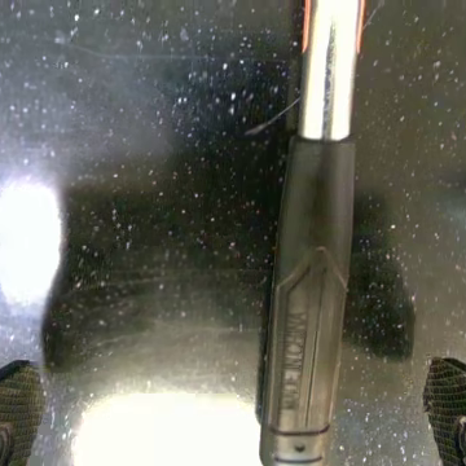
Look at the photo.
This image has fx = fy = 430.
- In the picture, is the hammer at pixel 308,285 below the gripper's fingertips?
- no
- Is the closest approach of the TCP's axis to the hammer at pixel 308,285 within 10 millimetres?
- no
